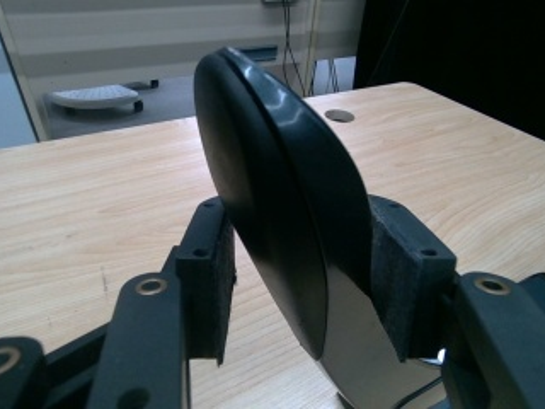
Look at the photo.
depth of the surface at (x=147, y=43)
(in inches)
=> 54.1
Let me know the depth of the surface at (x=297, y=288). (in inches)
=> 3.3
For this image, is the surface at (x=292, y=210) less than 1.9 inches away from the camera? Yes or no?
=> No.
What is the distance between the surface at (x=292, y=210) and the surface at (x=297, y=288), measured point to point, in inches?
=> 0.8
